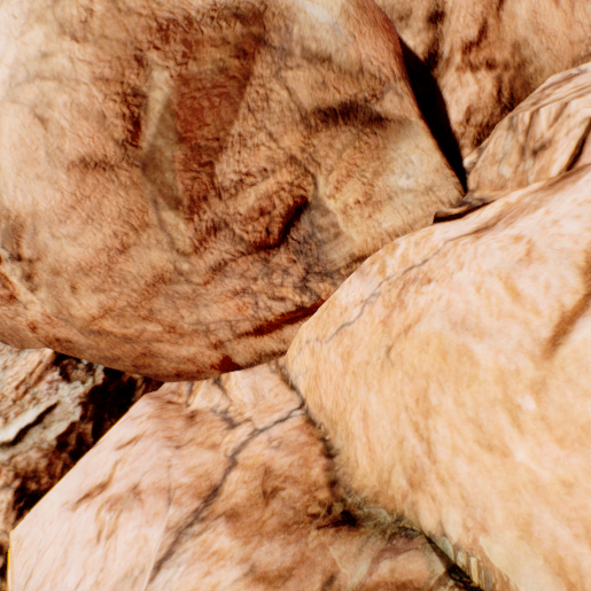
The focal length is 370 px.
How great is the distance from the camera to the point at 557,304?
2.66 meters

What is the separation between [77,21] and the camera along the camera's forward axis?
485 centimetres

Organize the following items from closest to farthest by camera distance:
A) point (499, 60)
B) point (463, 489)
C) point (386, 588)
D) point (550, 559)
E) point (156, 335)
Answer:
1. point (550, 559)
2. point (386, 588)
3. point (463, 489)
4. point (156, 335)
5. point (499, 60)

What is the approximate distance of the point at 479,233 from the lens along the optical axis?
4.06 meters

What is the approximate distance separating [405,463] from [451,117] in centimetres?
715

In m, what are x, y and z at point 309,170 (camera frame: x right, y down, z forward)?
(0.24, -2.12, 6.07)

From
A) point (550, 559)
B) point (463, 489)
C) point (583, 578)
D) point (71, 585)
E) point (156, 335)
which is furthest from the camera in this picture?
point (156, 335)

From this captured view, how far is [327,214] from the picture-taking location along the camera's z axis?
6043 mm

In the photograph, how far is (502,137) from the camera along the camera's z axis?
609cm

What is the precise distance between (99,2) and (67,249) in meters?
3.50

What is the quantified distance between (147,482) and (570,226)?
20.1 feet

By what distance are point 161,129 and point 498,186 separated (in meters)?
5.33

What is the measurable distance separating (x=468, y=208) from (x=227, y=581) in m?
5.62

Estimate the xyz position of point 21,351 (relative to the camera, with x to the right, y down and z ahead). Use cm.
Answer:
(-546, 110, 761)

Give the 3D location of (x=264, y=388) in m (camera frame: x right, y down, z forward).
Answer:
(-0.56, 1.70, 6.92)

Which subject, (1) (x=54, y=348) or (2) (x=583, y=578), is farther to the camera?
(1) (x=54, y=348)

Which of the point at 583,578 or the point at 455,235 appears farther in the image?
the point at 455,235

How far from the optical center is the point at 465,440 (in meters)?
3.08

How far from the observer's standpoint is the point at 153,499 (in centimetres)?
529

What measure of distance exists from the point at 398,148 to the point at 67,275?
6.09 meters

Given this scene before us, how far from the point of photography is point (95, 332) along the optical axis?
22.3ft

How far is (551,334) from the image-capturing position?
8.72 ft

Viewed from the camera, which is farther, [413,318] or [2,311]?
[2,311]
